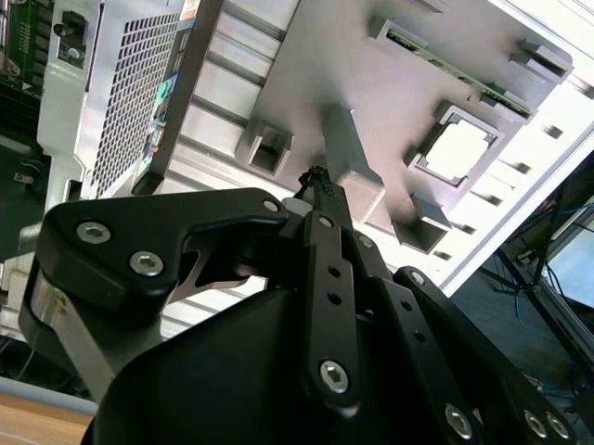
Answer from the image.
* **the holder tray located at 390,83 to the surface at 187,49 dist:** 16.6 centimetres
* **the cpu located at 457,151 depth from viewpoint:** 31.9 centimetres
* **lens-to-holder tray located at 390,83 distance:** 30.6 centimetres
